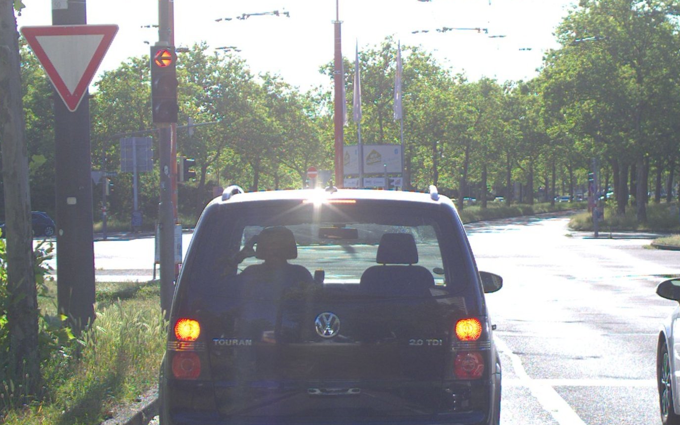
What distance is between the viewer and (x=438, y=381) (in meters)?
8.03

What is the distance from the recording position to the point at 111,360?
1383 cm

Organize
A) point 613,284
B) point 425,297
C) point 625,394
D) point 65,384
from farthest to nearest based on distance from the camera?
point 613,284, point 625,394, point 65,384, point 425,297

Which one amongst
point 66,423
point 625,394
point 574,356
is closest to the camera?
point 66,423

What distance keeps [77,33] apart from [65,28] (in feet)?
0.45

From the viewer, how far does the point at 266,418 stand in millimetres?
7923

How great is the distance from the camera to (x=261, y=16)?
1309 inches

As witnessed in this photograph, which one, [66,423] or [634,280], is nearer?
[66,423]

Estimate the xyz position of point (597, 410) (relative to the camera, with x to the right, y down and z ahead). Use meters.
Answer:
(1.97, 1.51, 12.96)

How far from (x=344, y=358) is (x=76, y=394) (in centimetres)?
470

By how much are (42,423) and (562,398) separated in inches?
188

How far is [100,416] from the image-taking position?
36.7ft

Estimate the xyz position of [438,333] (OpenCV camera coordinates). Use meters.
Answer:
(0.46, 0.57, 8.00)

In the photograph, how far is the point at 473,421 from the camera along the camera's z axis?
8.02m

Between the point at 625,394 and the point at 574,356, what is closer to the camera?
the point at 625,394

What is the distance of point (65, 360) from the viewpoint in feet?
40.7

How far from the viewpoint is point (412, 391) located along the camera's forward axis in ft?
26.1

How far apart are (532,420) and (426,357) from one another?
4.58m

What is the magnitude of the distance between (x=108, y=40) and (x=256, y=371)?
7.10 metres

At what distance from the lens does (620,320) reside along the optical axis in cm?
2426

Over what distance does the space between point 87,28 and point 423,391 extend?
753 centimetres

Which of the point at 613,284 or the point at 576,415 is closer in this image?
the point at 576,415

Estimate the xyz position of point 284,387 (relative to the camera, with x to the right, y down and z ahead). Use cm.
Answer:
(-26, 81, 797)
